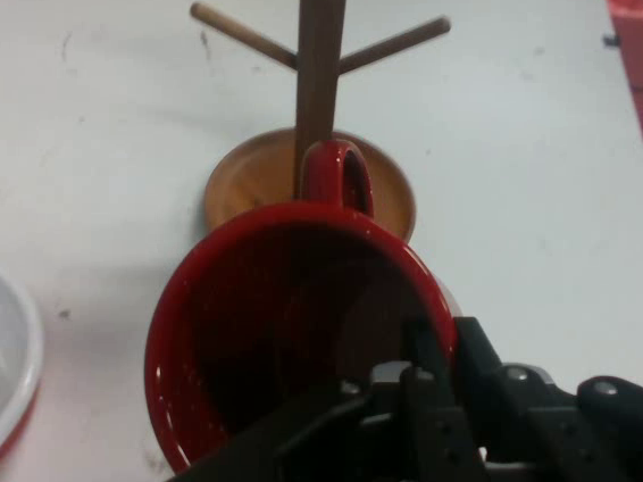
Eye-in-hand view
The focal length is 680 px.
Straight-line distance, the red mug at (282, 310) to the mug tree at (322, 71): 6.5 inches.
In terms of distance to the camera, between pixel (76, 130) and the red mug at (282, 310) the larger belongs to pixel (76, 130).
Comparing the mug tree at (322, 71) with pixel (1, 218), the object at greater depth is pixel (1, 218).
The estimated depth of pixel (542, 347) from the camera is 17.4 inches.
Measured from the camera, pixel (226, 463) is 4.6 inches away.
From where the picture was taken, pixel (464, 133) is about 22.0 inches away.
